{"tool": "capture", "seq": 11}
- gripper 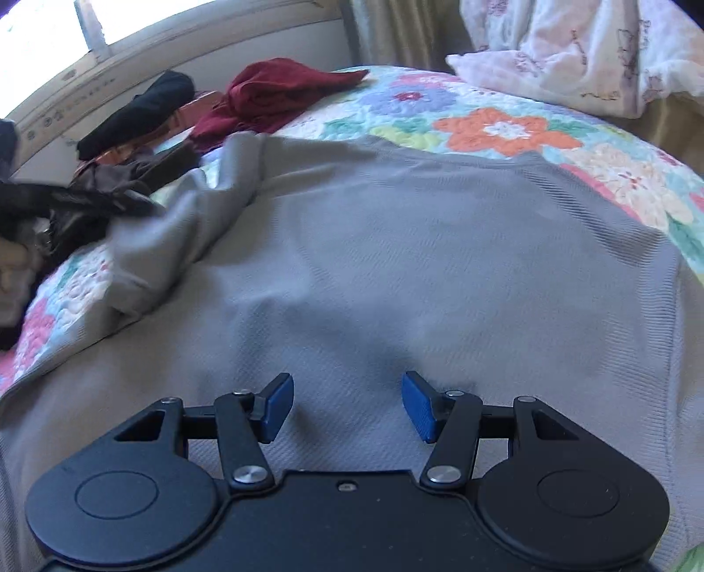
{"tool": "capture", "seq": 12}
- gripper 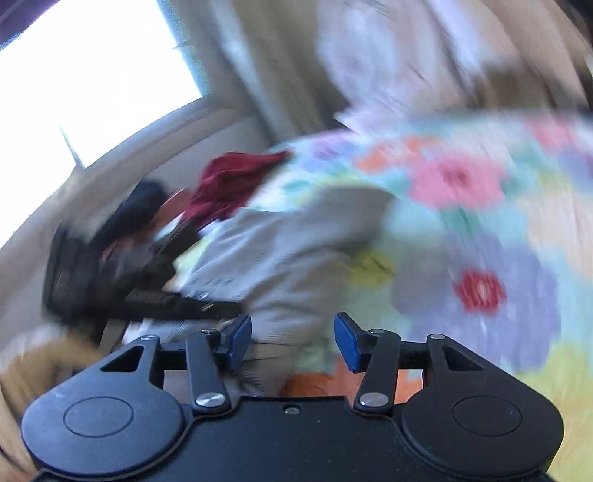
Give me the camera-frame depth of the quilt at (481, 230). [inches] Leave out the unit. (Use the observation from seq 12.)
9.3
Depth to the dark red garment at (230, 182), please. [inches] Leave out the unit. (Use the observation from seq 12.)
24.8
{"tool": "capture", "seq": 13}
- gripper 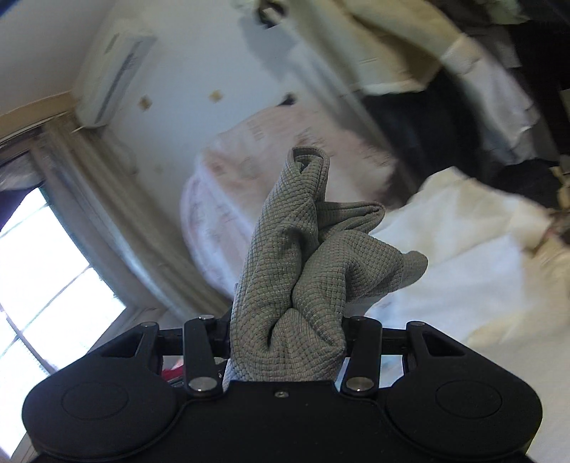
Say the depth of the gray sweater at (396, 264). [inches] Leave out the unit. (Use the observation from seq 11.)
8.6
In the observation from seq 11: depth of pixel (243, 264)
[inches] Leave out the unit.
9.5
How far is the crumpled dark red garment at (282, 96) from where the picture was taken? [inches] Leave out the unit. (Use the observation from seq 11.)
18.3
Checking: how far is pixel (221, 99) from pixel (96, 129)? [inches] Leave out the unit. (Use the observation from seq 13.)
41.7
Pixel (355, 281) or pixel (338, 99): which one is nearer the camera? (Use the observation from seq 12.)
pixel (355, 281)
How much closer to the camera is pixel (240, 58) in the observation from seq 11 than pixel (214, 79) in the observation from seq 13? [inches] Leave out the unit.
11.9
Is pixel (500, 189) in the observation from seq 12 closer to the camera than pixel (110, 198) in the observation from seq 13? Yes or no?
yes
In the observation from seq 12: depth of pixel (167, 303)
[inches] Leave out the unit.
8.2
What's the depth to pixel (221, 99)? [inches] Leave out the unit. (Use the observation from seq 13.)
45.3
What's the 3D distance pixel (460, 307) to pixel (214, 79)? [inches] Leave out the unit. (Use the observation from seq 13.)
53.3
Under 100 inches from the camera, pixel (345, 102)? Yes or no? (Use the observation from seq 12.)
yes
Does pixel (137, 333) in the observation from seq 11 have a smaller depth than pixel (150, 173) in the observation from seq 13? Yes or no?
yes
